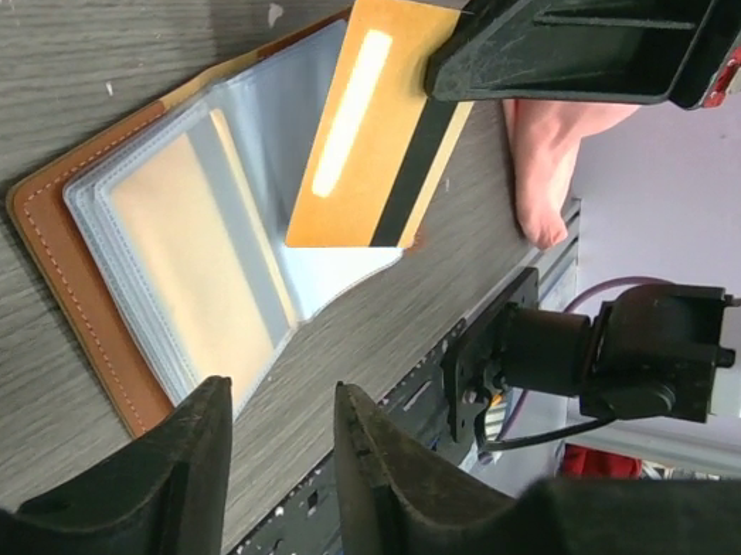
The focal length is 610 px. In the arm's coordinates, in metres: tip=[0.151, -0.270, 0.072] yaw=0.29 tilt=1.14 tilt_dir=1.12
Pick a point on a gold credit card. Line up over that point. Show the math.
Gold credit card: pixel (367, 132)
Where the gripper would land: (136, 367)
Gap right in the picture ~ 0.058 m
Gap up in the picture ~ 0.070 m
Picture right, in the arm's axes = (cos(yaw), sin(yaw)) = (cos(0.29), sin(0.29)) = (0.958, 0.286)
Picture up, in the arm's axes = (-sin(yaw), cos(yaw)) = (-0.286, 0.958)
Move = gap right * picture right + gap up * picture up = 0.058 * (0.958, 0.286) + 0.070 * (-0.286, 0.958) = (0.036, 0.084) m
Target = tip + move = (0.151, -0.270) + (0.036, 0.084) = (0.187, -0.186) m
Length of the move = sqrt(0.036**2 + 0.084**2) = 0.091 m
Lined up before moving (within 0.02 m)? 0.091 >= 0.02, so no
